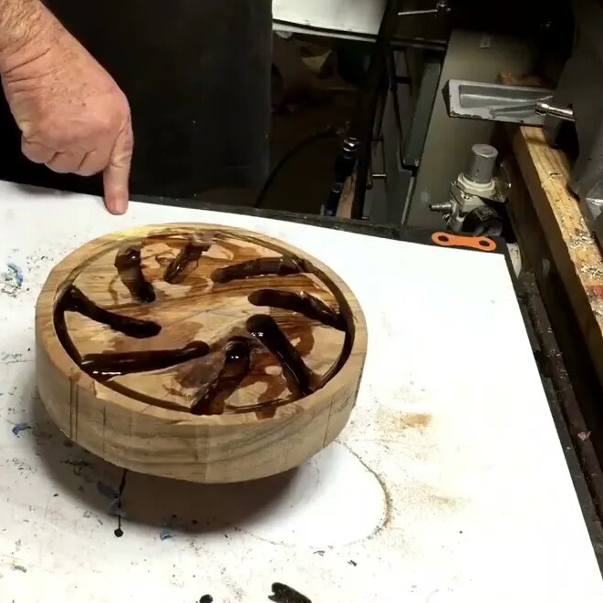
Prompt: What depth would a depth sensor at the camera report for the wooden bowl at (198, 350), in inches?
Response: ~24.2 inches

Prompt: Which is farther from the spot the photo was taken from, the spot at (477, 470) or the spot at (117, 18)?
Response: the spot at (117, 18)

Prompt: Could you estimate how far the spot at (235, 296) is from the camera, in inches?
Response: ~25.7 inches

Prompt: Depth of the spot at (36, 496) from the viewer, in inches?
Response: ~25.0 inches

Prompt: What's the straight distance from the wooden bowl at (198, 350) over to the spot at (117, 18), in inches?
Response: ~13.9 inches

